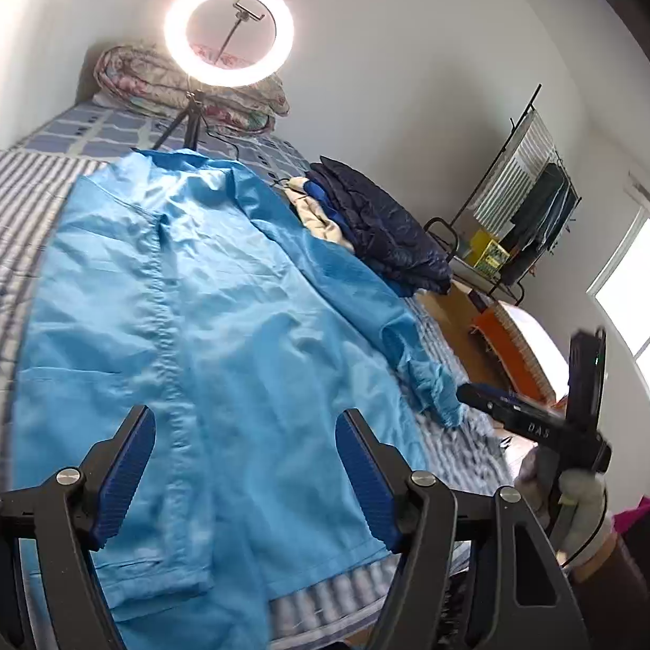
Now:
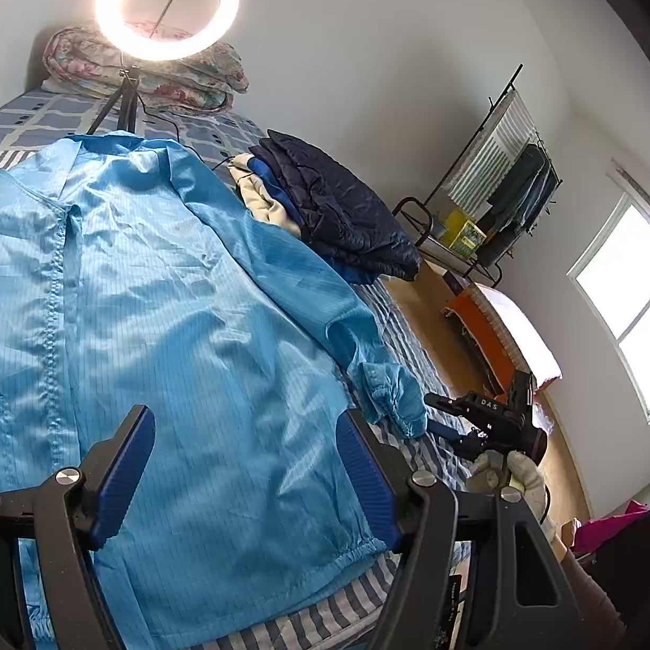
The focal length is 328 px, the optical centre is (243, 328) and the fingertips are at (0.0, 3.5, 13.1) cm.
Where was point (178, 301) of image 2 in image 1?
[260, 303]
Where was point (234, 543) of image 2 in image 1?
[324, 499]
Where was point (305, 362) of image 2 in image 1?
[365, 358]
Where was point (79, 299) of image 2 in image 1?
[180, 296]
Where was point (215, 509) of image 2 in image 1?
[308, 471]
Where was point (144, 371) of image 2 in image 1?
[244, 357]
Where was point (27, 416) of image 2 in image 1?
[145, 391]
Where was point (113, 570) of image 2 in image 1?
[229, 524]
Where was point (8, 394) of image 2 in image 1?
[126, 372]
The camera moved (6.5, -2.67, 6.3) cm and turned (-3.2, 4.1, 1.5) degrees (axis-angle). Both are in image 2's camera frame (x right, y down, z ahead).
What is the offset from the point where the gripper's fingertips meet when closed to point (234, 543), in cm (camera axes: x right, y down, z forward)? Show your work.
Match in image 1: (324, 499)
Lens distortion: too large to triangulate
Depth by eye ~ 21.8 cm
Right of the camera ~ -0.7 cm
Down from the camera ~ 16.9 cm
From the fingertips = (right, down, depth) - fingertips = (-0.7, 16.9, 21.8) - (0.0, 3.5, 13.1) = (-0.7, 13.4, 8.7) cm
Between the fingers? no
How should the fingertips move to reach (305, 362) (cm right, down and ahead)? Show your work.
Match in image 1: (365, 358)
Lens distortion: too large to triangulate
Depth by eye ~ 38.0 cm
Right of the camera ~ 7.4 cm
Down from the camera ~ 3.9 cm
From the fingertips = (right, down, depth) - fingertips = (7.4, 3.9, 38.0) - (0.0, 3.5, 13.1) = (7.4, 0.4, 24.9) cm
Between the fingers? no
